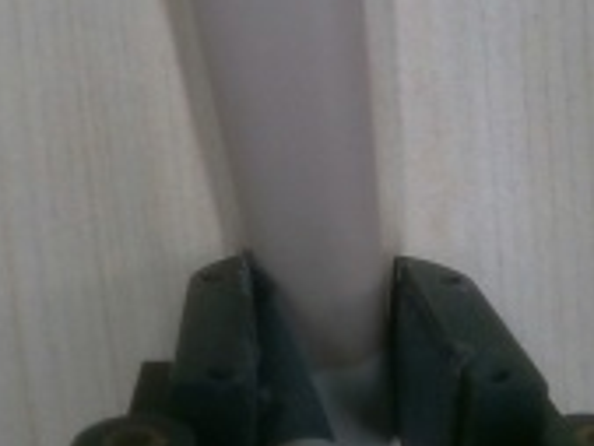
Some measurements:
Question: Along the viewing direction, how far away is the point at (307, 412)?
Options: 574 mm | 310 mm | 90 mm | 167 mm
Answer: 90 mm

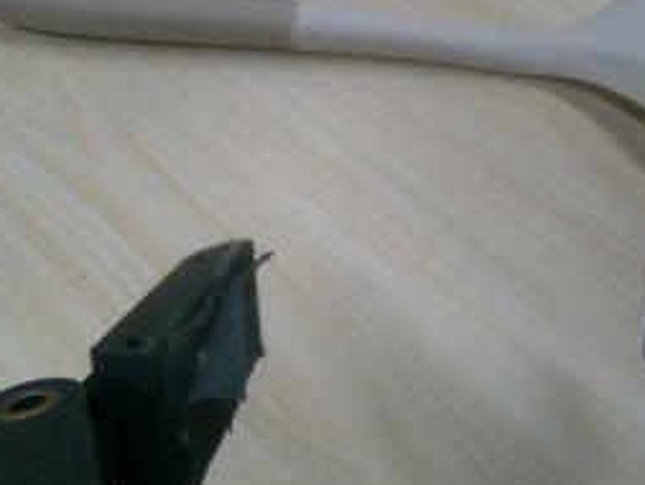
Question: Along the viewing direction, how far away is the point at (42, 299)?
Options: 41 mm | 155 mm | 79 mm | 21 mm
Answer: 155 mm

